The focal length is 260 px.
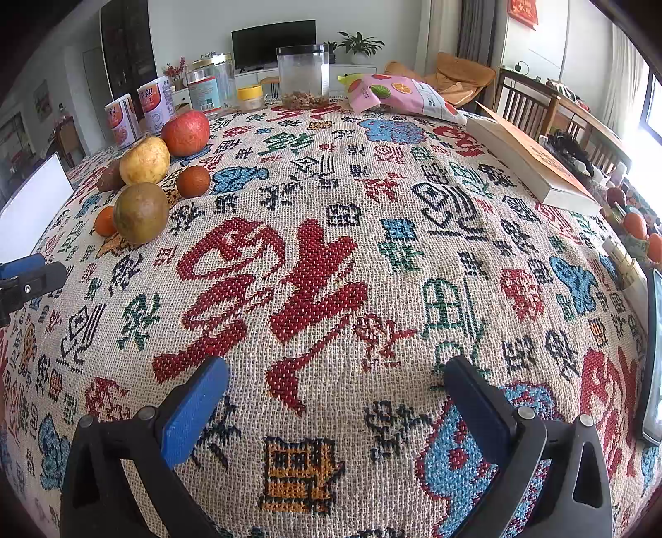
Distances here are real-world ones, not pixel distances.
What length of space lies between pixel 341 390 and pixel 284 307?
5.0cm

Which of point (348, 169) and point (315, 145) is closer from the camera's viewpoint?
point (348, 169)

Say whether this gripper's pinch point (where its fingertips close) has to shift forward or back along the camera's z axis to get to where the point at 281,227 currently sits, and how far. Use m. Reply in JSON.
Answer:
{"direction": "forward", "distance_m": 0.033}

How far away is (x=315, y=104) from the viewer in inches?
13.31

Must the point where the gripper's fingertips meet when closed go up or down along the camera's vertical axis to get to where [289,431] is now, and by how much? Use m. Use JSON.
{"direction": "down", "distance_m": 0.024}

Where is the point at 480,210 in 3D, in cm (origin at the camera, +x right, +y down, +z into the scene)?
(11.2, -5.7, 16.7)

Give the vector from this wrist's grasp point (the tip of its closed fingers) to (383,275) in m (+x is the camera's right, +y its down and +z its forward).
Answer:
(0.026, -0.041, 0.010)

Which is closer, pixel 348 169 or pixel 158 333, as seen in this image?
pixel 158 333

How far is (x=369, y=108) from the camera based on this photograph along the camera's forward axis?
0.324 meters

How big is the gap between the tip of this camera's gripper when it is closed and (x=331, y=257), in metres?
0.055

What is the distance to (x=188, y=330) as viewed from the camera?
4.67 inches

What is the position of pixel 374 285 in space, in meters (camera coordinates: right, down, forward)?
(0.021, 0.001, 0.134)

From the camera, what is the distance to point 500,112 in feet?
4.513

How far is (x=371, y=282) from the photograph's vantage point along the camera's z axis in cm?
13.6

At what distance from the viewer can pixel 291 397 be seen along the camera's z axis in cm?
10.1

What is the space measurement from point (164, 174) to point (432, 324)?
0.292m

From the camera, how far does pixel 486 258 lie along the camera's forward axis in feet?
0.479

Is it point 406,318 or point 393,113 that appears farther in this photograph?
point 393,113

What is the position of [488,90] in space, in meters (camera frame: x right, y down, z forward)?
(1.244, -1.584, 1.333)

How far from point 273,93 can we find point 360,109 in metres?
2.452

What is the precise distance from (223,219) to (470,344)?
0.178 m

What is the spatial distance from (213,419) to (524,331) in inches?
6.57

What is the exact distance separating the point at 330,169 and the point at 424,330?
0.159 metres

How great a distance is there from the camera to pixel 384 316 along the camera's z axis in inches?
4.85

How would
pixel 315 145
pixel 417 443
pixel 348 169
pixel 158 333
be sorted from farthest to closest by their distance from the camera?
pixel 315 145, pixel 348 169, pixel 158 333, pixel 417 443

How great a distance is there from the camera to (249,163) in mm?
223

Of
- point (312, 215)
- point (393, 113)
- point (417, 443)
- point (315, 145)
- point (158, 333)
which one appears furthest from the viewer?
point (393, 113)
